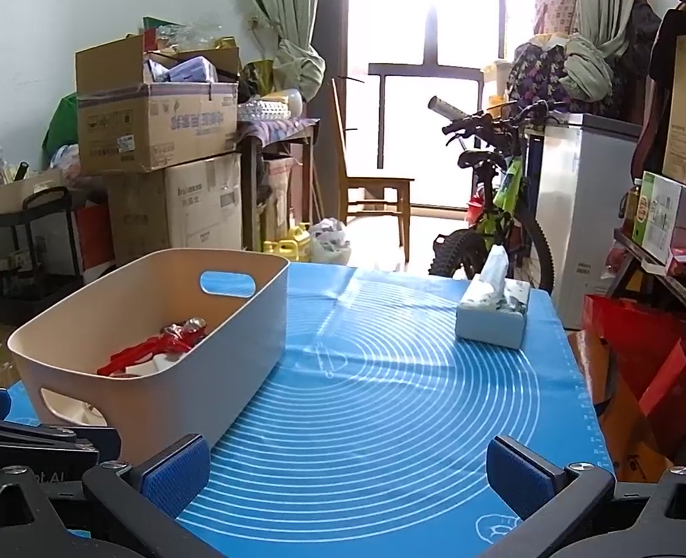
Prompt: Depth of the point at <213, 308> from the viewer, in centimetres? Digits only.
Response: 58.3

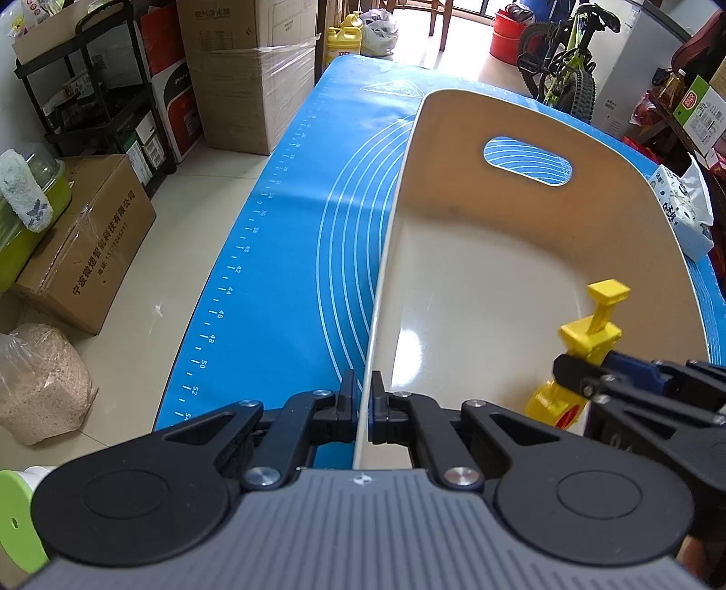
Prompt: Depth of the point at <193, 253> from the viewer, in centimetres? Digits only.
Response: 77.8

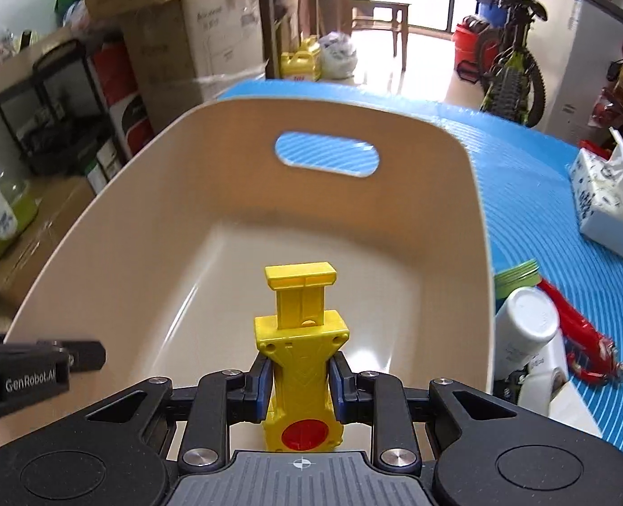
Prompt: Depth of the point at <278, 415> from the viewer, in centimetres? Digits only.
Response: 12.4

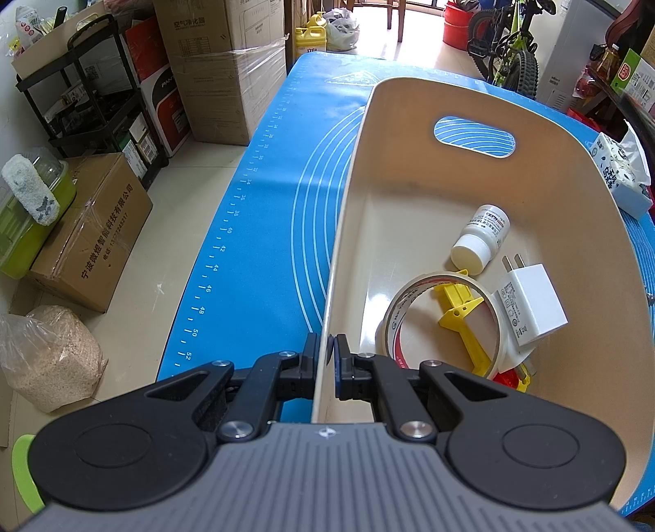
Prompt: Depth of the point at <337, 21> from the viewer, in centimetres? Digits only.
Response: 124.7

